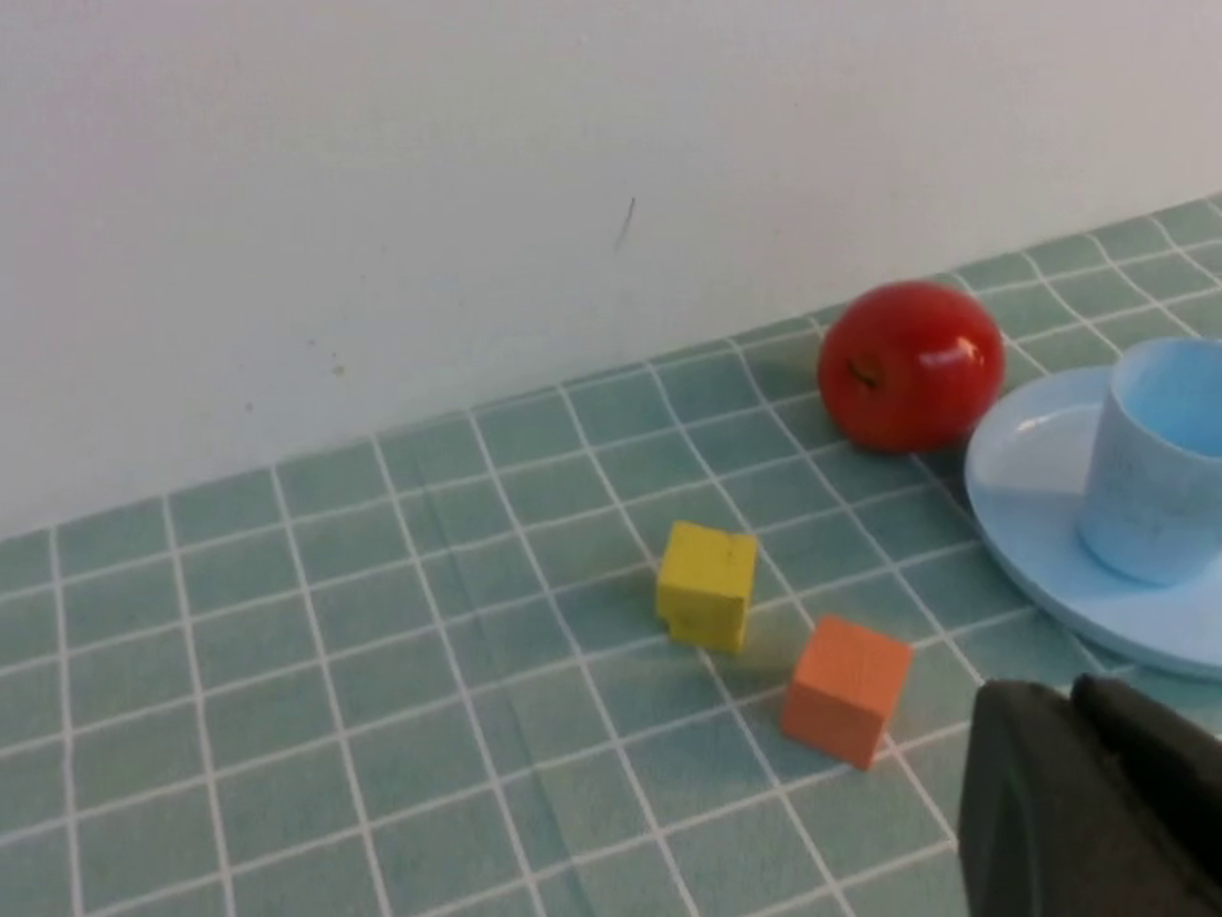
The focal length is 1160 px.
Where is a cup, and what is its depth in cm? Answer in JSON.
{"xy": [1152, 507], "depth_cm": 48.7}
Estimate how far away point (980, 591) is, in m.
0.526
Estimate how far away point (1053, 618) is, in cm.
51.4
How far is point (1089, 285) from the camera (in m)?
0.702
